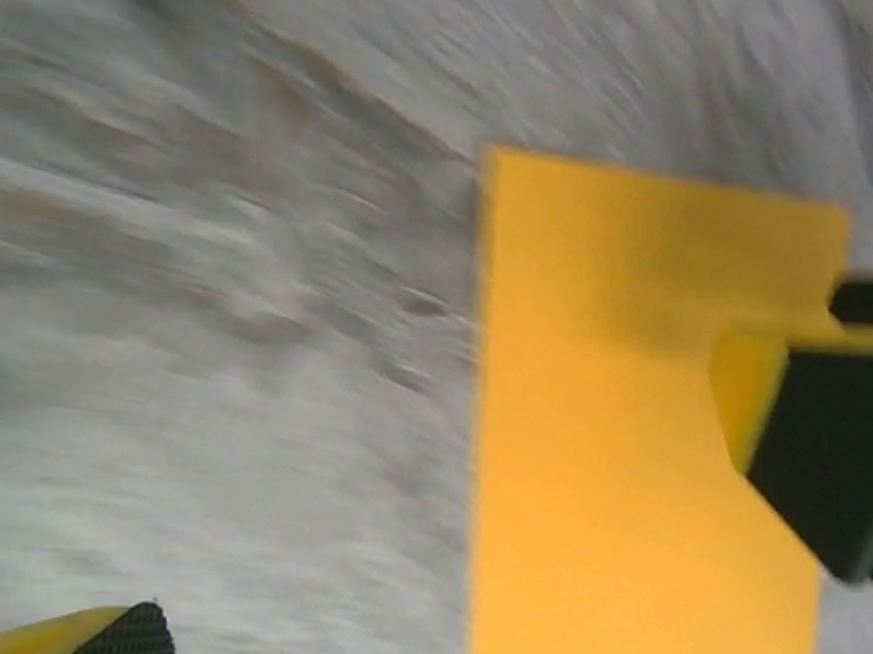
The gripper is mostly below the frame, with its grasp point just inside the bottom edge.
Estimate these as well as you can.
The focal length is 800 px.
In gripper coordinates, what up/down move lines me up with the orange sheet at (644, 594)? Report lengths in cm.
You'd move 10.7 cm down.
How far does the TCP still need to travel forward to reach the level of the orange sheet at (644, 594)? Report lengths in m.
About 0.127 m along the axis.
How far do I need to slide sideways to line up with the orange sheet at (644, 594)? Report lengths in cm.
Best guess: 3.5 cm to the right.
